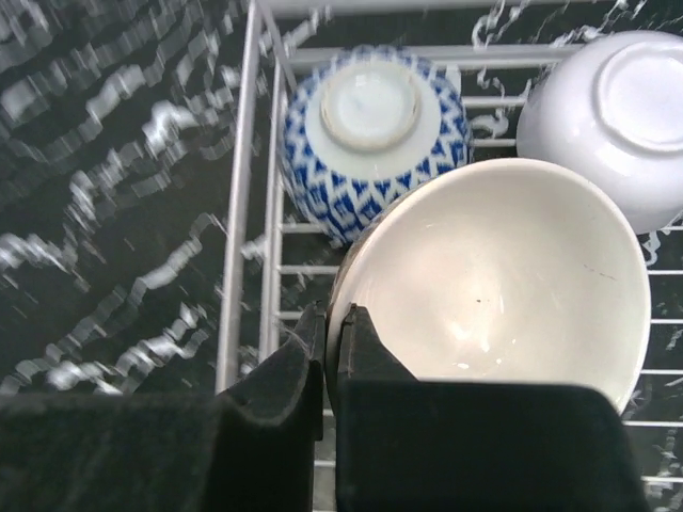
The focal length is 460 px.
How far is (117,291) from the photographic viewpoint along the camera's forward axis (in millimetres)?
334

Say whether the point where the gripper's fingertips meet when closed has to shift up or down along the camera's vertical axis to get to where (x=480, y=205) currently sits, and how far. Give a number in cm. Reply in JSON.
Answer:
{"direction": "up", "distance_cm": 3.6}

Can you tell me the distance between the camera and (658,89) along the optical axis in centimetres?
21.2

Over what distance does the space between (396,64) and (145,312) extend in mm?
233

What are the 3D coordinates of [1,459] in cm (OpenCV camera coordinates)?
(-2.3, 1.4, 3.1)

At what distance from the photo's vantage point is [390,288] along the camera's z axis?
0.523 feet

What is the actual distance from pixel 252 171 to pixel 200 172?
4.0 cm

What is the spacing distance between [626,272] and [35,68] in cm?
44.6

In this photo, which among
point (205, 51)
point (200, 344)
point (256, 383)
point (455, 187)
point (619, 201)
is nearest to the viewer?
point (256, 383)

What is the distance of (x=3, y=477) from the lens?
0.101 feet

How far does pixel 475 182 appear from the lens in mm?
142

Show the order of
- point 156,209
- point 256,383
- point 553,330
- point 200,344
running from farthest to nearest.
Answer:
point 156,209 → point 200,344 → point 553,330 → point 256,383

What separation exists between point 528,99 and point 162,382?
293mm

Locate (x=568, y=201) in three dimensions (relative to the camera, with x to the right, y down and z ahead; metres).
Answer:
(0.073, -0.018, 0.145)

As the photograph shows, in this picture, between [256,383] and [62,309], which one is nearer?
[256,383]

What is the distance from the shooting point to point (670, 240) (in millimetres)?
288

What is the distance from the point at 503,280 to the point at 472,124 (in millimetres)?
188

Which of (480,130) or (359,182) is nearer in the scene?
(359,182)

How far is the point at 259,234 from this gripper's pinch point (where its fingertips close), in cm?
19.1

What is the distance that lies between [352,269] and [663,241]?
0.855ft

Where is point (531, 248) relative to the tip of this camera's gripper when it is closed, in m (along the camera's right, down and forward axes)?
(0.069, -0.022, 0.013)

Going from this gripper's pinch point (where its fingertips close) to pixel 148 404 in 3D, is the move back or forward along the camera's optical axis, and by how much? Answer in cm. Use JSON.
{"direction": "back", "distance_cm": 11.6}

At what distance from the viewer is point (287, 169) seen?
0.255 metres

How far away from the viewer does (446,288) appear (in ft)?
0.551

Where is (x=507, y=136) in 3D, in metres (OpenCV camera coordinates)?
(0.116, -0.084, 0.317)

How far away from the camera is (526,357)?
0.169 metres

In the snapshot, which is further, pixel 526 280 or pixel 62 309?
pixel 62 309
